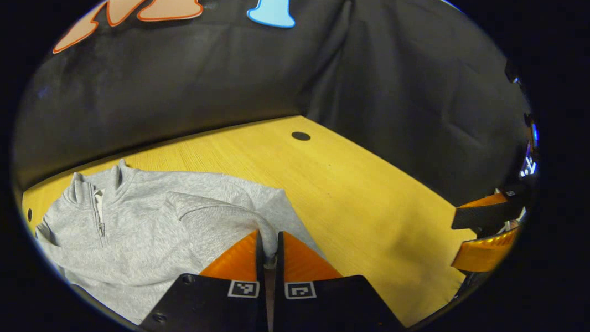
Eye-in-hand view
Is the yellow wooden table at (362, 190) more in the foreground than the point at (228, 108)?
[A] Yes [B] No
A
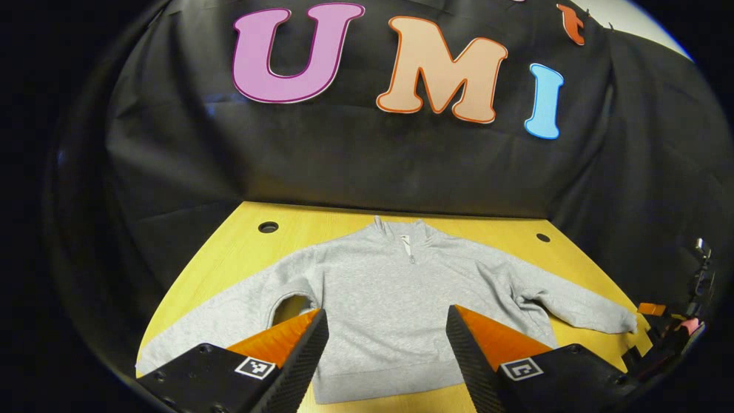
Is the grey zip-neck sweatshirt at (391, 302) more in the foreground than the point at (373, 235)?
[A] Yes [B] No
A
